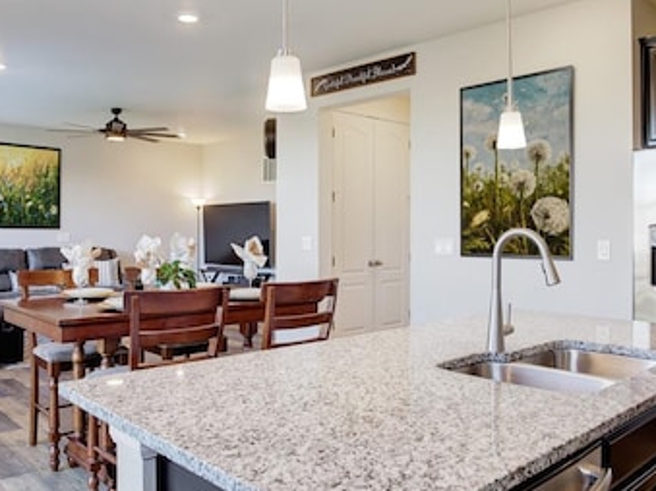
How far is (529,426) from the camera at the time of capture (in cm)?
117

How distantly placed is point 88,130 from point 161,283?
5.84 metres

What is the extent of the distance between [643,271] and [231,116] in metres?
5.28

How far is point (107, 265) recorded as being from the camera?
4.08 meters

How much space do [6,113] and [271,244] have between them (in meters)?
3.58

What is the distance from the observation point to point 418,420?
1202 millimetres

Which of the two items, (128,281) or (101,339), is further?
(128,281)

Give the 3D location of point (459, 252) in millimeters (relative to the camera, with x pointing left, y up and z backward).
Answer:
(-925, -46, -4350)

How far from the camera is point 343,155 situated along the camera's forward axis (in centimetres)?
563

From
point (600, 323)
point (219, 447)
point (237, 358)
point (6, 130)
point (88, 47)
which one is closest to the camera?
point (219, 447)

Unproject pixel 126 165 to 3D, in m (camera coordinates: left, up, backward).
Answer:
(2.99, 1.19, -8.88)

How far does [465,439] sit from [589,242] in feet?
9.81

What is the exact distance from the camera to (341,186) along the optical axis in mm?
5607

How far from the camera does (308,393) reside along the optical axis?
4.56ft

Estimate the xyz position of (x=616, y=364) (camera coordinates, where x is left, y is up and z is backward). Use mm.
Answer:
(-938, -388, -2035)

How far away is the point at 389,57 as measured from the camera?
15.6 ft

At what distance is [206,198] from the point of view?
31.7 ft

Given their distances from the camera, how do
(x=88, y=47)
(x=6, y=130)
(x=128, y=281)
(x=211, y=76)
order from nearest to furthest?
1. (x=128, y=281)
2. (x=88, y=47)
3. (x=211, y=76)
4. (x=6, y=130)

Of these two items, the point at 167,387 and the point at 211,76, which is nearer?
the point at 167,387

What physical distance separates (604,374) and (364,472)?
1.43 metres

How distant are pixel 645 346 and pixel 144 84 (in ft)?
16.5

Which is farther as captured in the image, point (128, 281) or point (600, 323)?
point (128, 281)

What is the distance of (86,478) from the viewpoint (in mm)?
2985
